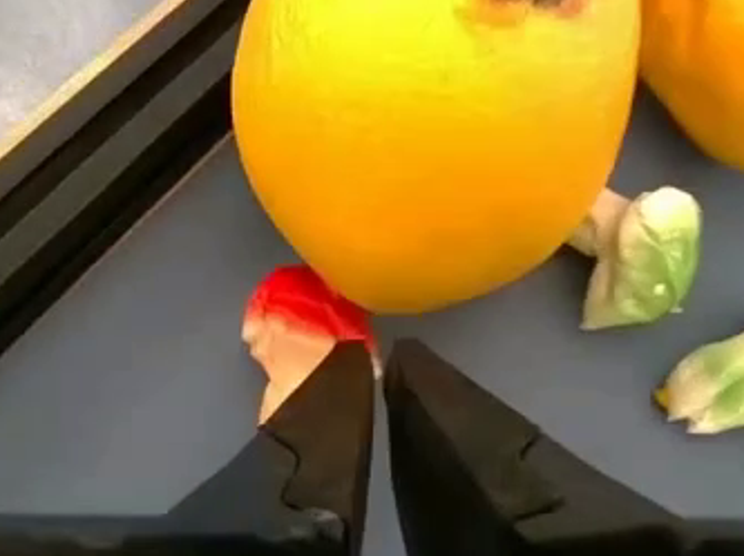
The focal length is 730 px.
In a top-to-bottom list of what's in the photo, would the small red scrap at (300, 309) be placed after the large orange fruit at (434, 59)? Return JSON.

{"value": "yes"}

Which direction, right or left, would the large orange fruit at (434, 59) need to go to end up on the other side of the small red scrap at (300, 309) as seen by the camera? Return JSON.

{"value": "left"}

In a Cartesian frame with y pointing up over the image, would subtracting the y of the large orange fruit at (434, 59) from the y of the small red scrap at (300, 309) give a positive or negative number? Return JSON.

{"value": "negative"}

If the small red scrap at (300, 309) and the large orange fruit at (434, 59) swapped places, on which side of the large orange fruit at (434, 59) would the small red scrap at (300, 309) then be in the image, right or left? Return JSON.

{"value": "right"}

